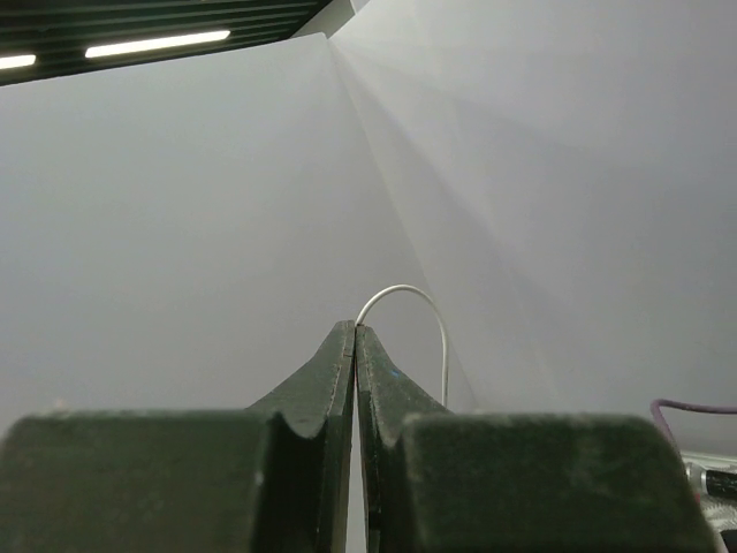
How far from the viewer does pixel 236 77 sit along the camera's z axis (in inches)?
32.07

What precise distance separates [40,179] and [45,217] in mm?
51

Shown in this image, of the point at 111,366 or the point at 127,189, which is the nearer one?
the point at 111,366

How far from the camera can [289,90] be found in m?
0.889

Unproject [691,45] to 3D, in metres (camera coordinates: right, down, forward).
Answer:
(0.404, -0.286, 0.543)

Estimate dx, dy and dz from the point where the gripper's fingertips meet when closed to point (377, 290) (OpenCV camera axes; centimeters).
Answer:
(3.9, 0.4, 82.4)

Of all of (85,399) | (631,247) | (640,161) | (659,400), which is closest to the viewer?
(85,399)

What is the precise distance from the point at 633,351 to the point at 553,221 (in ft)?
0.912

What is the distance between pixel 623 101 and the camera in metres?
0.622

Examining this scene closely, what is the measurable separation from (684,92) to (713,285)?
0.290m

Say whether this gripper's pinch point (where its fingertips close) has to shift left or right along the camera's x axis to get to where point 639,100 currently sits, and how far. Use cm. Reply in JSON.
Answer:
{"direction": "right", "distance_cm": 38.3}

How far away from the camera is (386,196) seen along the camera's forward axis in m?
1.028

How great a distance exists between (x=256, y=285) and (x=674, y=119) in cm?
66.6

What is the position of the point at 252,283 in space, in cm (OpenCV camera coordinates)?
(-18.4, 0.6, 78.1)

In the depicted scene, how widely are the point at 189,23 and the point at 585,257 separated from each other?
358.2cm

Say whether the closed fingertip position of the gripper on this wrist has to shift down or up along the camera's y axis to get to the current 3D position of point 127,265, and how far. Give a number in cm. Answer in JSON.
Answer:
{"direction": "up", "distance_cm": 4.0}

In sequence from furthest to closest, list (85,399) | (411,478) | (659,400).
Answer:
(659,400) → (85,399) → (411,478)

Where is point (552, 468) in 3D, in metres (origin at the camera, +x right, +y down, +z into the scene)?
(0.014, 0.013, 0.031)

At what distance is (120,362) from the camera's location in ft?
2.053

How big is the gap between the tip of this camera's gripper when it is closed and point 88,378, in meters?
0.585

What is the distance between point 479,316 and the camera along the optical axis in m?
1.016

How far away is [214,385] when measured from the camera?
0.712 metres

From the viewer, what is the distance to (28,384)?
0.552m

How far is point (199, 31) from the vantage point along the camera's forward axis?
11.427 ft

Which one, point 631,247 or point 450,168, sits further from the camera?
point 450,168

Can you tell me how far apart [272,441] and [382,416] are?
0.143ft

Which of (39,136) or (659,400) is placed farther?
(659,400)
